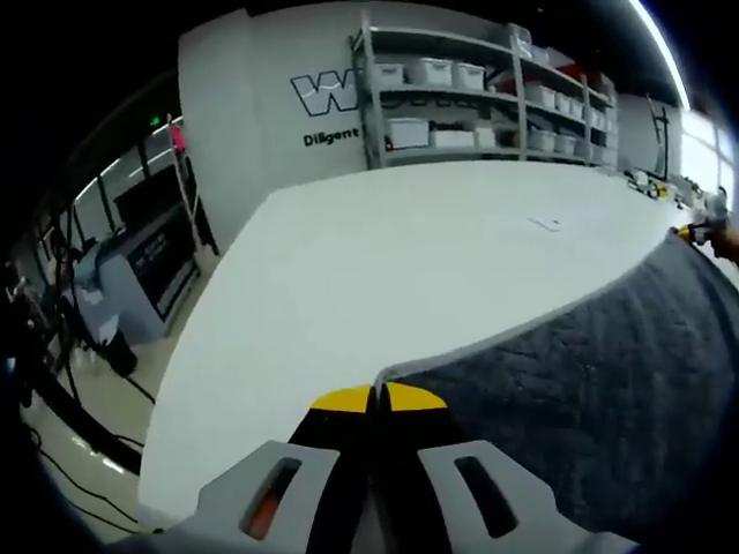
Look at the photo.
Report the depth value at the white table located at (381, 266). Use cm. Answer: Roughly 24.1 centimeters from the viewpoint.
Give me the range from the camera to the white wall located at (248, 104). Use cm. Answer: Its depth is about 192.3 centimeters.
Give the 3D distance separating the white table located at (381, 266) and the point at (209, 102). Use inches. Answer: Looks like 120.8 inches.
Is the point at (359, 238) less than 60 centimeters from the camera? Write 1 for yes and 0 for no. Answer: 1
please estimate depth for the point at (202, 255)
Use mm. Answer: Approximately 2220 millimeters.
